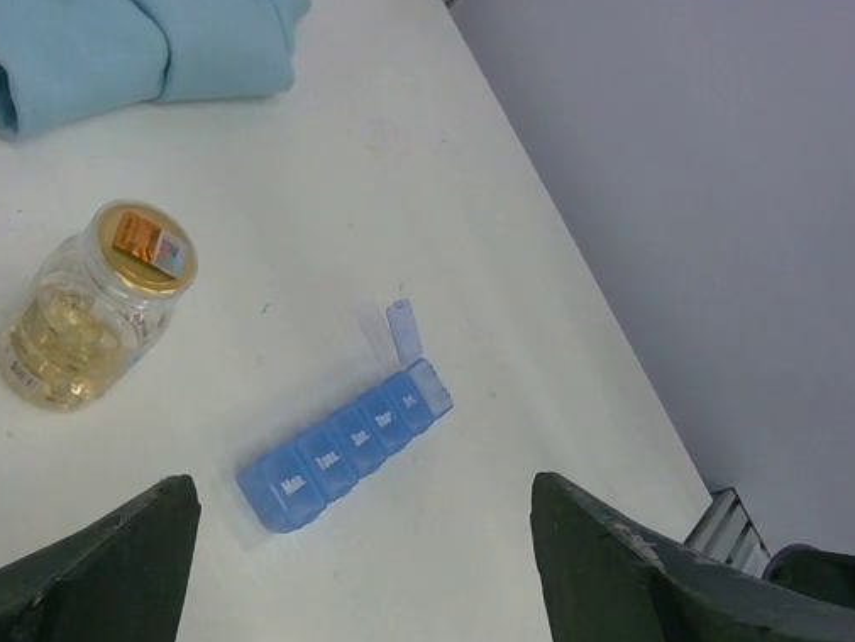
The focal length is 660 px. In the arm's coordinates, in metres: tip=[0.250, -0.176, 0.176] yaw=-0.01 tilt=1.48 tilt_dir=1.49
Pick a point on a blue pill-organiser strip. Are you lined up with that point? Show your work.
Blue pill-organiser strip: at (314, 468)
Going straight down, the gripper lands at: (93, 631)
Offset right in the image ≈ 0.084 m
Offset up in the image ≈ 0.090 m
Image right, in the arm's axes = (cos(yaw), sin(yaw)) = (cos(-0.01), sin(-0.01)) = (1.000, -0.010)
Image up, in the arm's axes = (-sin(yaw), cos(yaw)) = (0.010, 1.000)
Move = offset right × image right + offset up × image up = 0.084 × (1.000, -0.010) + 0.090 × (0.010, 1.000) = (0.085, 0.089) m
Target = tip + move = (0.250, -0.176) + (0.085, 0.089) = (0.335, -0.087) m
Distance to move = √(0.085² + 0.089²) = 0.123 m
Lined up (within 0.02 m)? 0.123 ≥ 0.02, so no
